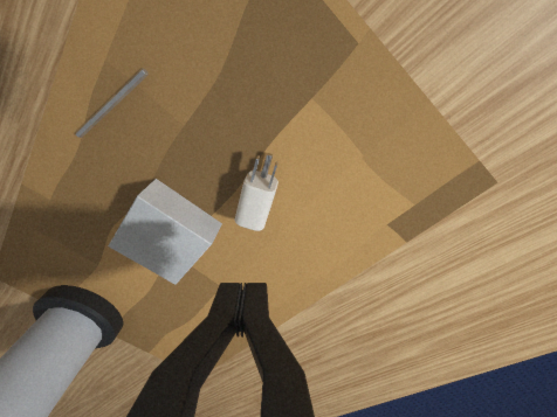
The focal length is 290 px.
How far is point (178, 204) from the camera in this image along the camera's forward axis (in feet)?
0.749

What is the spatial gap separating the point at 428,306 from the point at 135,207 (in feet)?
0.893

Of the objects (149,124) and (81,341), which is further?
(81,341)

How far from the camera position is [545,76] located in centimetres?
16.5

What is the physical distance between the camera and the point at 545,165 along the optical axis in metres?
0.189

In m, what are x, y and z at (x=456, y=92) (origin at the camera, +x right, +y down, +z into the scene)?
(0.108, -0.068, 0.176)

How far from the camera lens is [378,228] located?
9.07 inches

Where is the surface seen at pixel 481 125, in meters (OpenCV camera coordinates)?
(0.129, -0.051, 0.183)

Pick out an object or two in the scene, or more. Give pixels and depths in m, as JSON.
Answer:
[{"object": "charger", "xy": [256, 196], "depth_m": 0.198}, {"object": "box", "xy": [165, 233], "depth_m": 0.222}]

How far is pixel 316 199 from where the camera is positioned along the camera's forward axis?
22.4 cm

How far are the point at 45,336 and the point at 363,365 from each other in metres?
0.336

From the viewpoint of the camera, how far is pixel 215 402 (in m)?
0.424

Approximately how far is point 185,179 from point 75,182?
0.095 metres

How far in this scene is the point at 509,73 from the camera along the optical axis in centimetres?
16.7

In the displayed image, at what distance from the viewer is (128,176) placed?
236 mm

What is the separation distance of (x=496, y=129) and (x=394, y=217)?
0.085m
